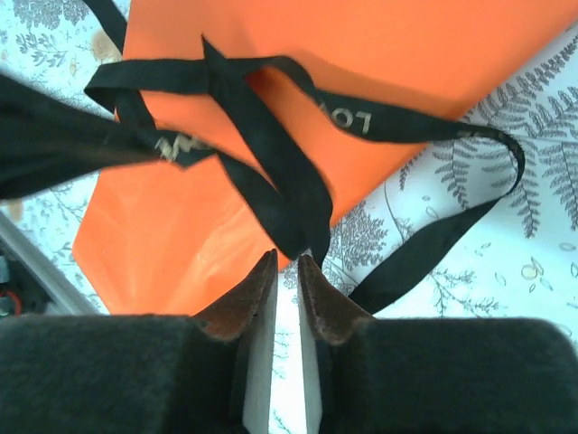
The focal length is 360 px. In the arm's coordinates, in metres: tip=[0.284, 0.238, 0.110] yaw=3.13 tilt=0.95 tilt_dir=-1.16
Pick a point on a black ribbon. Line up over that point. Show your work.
Black ribbon: pixel (293, 210)
Where the gripper would land: (360, 241)
Gap right in the picture ≈ -0.025 m
Gap up in the picture ≈ 0.021 m
Picture right, in the arm's axes = (cos(yaw), sin(yaw)) = (cos(3.13), sin(3.13)) = (-1.000, 0.012)
Picture up, in the arm's axes = (-sin(yaw), cos(yaw)) = (-0.012, -1.000)
Move = gap right × picture right + gap up × picture up = -0.025 × (-1.000, 0.012) + 0.021 × (-0.012, -1.000) = (0.025, -0.021) m
Goal = tip + move = (0.284, 0.238) + (0.025, -0.021) = (0.309, 0.217) m
Length of the move = √(0.025² + (-0.021)²) = 0.033 m
Lined up already (within 0.02 m)? 0.033 ≥ 0.02, so no
